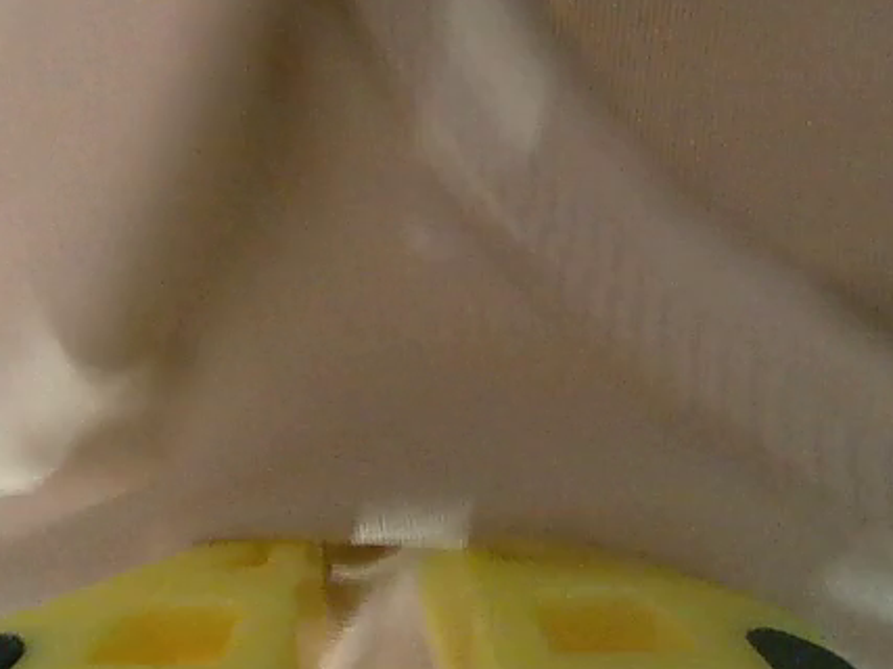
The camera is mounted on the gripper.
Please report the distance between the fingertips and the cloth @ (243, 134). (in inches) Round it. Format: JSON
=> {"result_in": 2}
